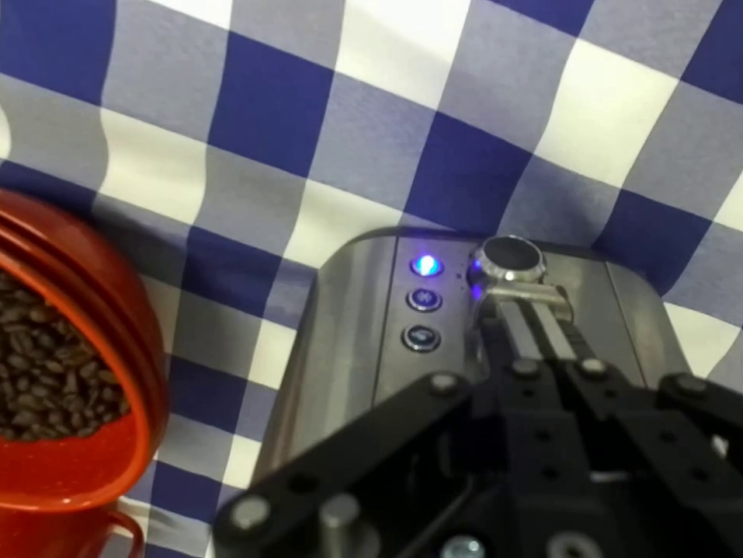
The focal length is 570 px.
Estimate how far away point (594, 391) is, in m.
0.121
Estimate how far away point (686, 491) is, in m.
0.086
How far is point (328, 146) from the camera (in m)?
0.234
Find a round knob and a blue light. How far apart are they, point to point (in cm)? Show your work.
Round knob: at (508, 259), depth: about 19.8 cm
Blue light: at (425, 265), depth: about 21.3 cm
Difference in the image plane: about 2.9 cm
Depth difference = 21.3 - 19.8 = 1.5 cm
Distance = sqrt(difference in the image plane^2 + depth difference^2) = sqrt(2.9^2 + 1.5^2) = 3.3 cm
